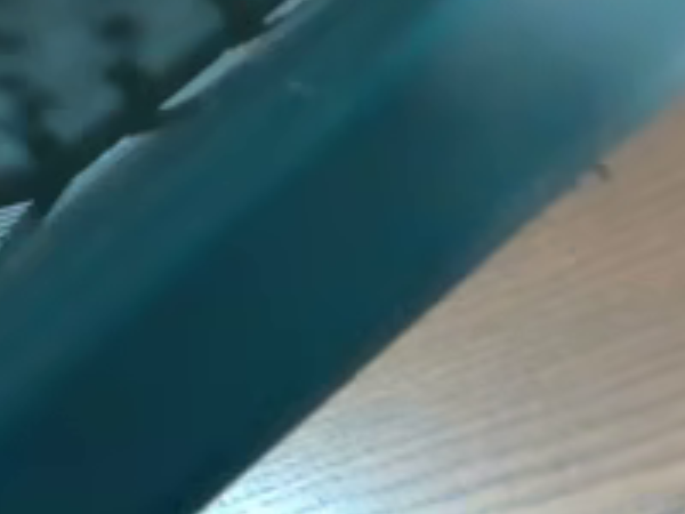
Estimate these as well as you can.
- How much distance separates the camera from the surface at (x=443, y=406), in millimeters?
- 363 mm
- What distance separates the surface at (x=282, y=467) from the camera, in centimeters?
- 35.4 cm
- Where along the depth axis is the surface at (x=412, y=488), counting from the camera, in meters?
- 0.362 m
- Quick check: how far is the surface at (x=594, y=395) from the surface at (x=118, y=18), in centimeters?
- 19.0 cm
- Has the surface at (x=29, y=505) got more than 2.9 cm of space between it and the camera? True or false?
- True
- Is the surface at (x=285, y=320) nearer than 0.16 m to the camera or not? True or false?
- True
